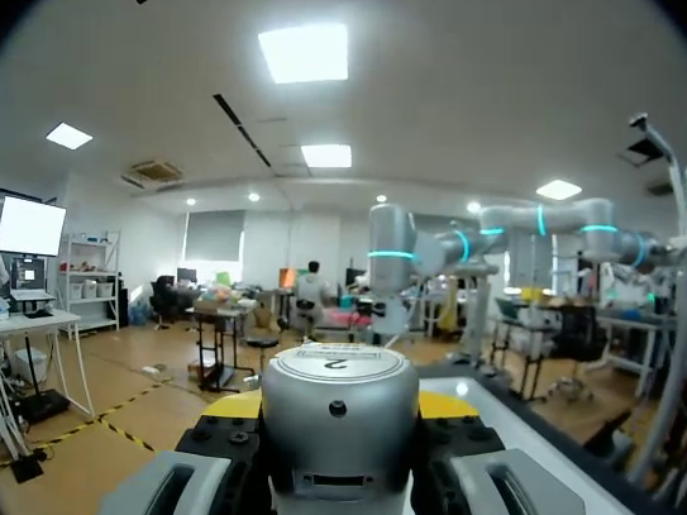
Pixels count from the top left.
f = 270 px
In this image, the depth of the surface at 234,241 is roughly 496cm.
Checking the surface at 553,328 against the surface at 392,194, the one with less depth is the surface at 553,328.
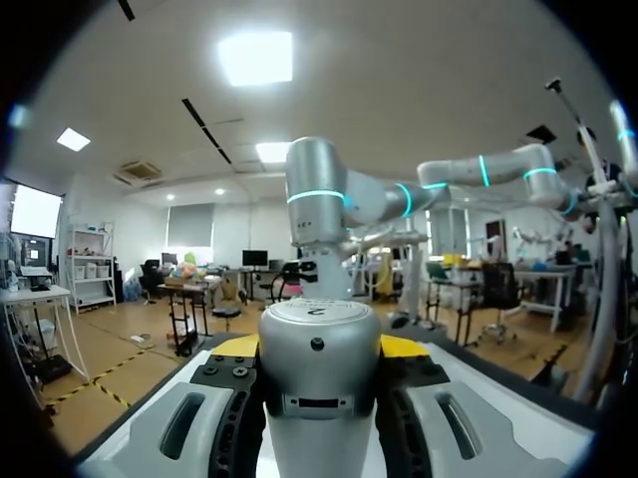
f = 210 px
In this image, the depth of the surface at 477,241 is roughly 408cm.
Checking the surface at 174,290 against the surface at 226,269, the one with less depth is the surface at 174,290.
